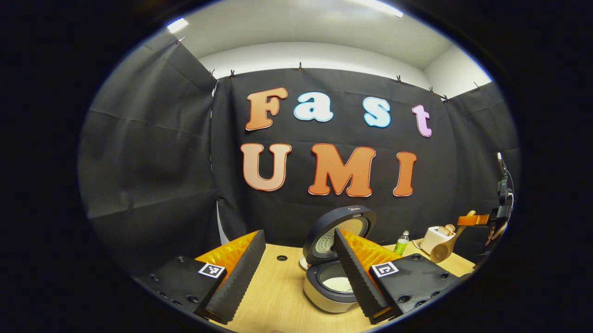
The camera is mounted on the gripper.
- Give me the range from the camera to the point at (286,105). Measure in inches.
- 34.4 inches.
- how far is the point at (410,120) from the point at (211,185) in real life
Measure in inches.
- 59.4 inches.
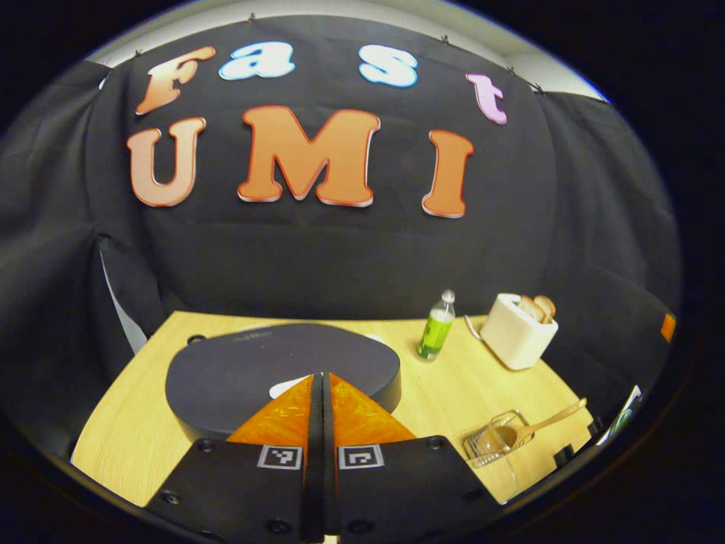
- Give me the range from the camera to the point at (220,264). Measure in inches.
- 25.7 inches.
- how far is the point at (465,304) from the point at (239,137) in real life
Measure in inches.
- 38.3 inches.
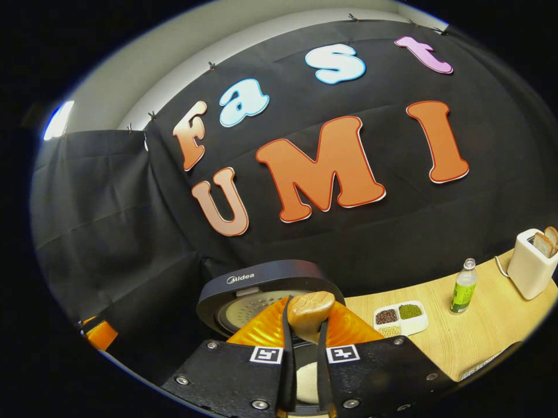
- Give me the range from the camera to the point at (373,289). Measure in inches.
- 24.0 inches.
- how far is the cooker lid at (268,281) from the point at (380,269) in real life
Measure in inches.
- 22.3 inches.
